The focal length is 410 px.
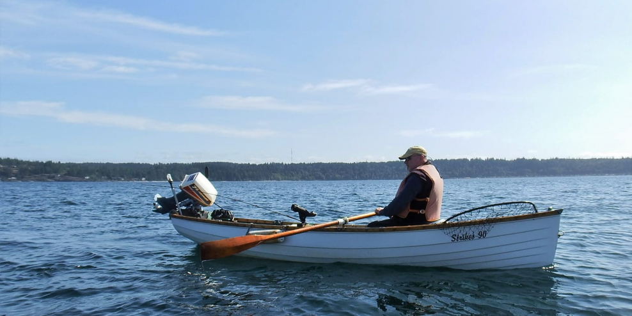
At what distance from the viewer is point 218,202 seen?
35938 mm

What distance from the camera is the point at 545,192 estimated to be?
35.8 meters

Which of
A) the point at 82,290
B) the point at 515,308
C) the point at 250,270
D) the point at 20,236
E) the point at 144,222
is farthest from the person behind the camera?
the point at 144,222

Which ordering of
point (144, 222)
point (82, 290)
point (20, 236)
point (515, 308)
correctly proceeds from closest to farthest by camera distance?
1. point (515, 308)
2. point (82, 290)
3. point (20, 236)
4. point (144, 222)

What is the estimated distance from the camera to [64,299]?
676cm

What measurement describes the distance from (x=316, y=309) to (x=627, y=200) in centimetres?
2583

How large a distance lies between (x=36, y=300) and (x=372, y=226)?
5974 millimetres

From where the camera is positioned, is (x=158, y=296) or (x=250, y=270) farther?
(x=250, y=270)

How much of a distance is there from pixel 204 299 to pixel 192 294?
394mm

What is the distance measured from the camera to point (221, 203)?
33031 mm

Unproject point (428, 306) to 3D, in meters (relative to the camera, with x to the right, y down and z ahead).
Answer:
(1.67, 2.20, 6.11)

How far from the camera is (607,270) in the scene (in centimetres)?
789

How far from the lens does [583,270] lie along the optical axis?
7.93 metres

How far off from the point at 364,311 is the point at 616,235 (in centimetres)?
989

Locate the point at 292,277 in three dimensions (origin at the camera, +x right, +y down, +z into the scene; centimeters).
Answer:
(-44, 228, 784)

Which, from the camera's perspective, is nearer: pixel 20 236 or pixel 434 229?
pixel 434 229

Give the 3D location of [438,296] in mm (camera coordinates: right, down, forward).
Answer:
(1925, 2177, 6488)

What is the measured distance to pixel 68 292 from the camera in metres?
7.07

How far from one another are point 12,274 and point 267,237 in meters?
5.17

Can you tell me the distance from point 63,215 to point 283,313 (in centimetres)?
1739

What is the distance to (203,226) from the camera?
31.9 ft

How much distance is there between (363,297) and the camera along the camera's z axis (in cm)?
659
